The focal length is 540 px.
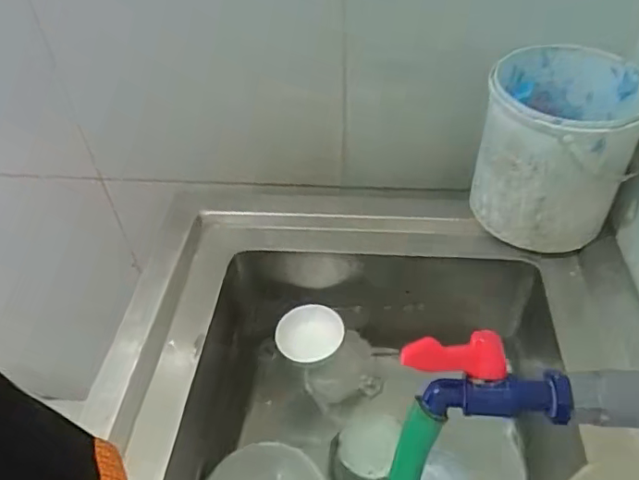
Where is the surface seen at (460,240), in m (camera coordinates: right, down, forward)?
(0.191, 0.001, 0.722)

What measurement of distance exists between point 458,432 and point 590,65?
495mm

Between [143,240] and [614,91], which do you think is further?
[143,240]

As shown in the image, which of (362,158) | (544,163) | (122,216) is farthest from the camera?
(362,158)

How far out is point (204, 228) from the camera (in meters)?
0.750

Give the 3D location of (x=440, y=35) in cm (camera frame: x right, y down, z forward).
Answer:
(19.8, -33.3, 85.6)

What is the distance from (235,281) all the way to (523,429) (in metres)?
0.417

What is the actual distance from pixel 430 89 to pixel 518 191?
0.508m

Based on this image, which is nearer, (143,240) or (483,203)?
(483,203)

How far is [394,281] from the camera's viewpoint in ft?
2.485

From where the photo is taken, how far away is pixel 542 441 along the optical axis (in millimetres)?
643

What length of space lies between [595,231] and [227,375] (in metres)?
0.525

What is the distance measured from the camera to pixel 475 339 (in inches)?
11.84

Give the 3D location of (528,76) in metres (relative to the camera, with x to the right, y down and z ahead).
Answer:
(0.273, -0.214, 0.683)

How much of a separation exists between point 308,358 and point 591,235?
0.406 m

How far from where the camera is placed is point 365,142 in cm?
109.6

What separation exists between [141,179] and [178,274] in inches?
7.62

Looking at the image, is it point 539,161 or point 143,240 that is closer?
point 539,161

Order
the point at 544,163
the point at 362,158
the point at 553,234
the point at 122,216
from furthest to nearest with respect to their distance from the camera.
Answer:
1. the point at 362,158
2. the point at 122,216
3. the point at 553,234
4. the point at 544,163

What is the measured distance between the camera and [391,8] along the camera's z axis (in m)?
0.779

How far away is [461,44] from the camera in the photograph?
0.914m

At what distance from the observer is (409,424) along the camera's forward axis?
1.012 feet

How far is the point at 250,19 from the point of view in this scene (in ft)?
3.423
